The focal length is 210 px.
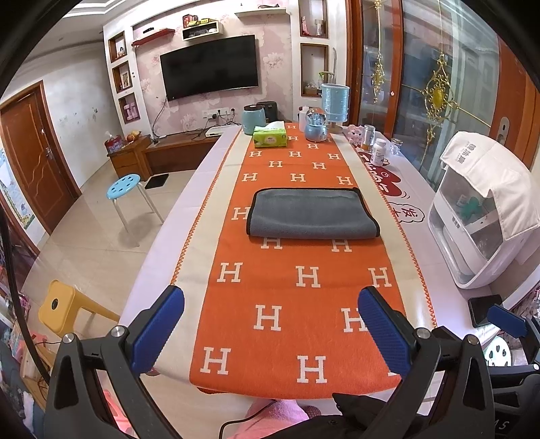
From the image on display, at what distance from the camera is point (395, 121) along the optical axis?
2.745 ft

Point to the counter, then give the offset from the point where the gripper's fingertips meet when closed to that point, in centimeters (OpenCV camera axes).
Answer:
(422,243), offset (38.7, 0.3, 28.8)

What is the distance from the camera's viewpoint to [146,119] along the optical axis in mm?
2054

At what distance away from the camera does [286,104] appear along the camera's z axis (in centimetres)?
203.9

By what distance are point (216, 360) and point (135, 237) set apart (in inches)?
66.85

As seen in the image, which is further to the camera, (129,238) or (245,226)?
(129,238)

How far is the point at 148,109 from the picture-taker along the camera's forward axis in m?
2.015

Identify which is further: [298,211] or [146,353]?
[298,211]

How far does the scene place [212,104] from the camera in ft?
6.732

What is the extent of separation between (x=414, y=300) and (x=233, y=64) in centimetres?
240.3

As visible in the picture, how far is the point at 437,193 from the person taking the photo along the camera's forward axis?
15.56 inches

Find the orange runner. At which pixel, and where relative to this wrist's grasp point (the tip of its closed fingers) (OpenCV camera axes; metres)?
(297, 290), offset (0.052, 0.078, 0.232)

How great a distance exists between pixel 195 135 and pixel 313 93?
4.630ft

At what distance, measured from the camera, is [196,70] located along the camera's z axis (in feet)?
5.543

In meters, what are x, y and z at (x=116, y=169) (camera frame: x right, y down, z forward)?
(-1.968, -0.774, 2.083)

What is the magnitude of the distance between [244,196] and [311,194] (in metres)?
0.184

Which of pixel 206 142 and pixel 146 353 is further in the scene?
pixel 206 142

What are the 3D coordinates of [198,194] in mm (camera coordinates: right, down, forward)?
(-212, -103, 594)

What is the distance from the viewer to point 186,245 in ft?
1.488
